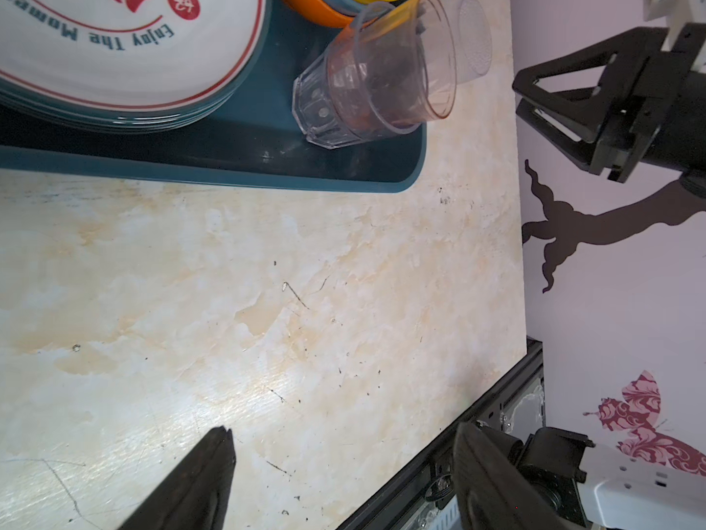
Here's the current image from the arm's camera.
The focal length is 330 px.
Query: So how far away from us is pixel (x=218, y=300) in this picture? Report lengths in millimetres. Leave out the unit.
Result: 243
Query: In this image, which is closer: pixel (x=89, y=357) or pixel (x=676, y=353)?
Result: pixel (x=89, y=357)
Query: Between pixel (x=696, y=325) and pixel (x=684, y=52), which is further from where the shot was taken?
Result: pixel (x=696, y=325)
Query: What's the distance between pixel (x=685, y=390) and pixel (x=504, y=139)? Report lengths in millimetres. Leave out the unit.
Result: 494
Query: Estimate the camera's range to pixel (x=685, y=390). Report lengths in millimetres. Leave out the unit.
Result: 574
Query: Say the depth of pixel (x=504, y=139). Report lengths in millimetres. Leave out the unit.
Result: 581
